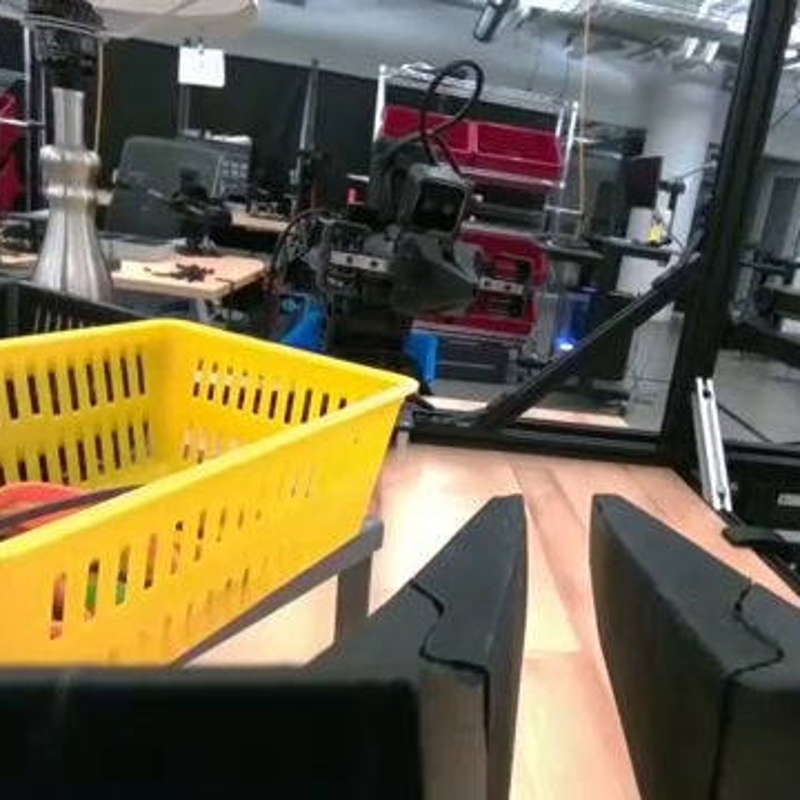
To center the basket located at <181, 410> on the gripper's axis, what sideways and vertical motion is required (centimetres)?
left: 13.0 centimetres; down: 3.9 centimetres
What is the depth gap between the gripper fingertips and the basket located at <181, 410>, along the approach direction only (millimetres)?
158 millimetres
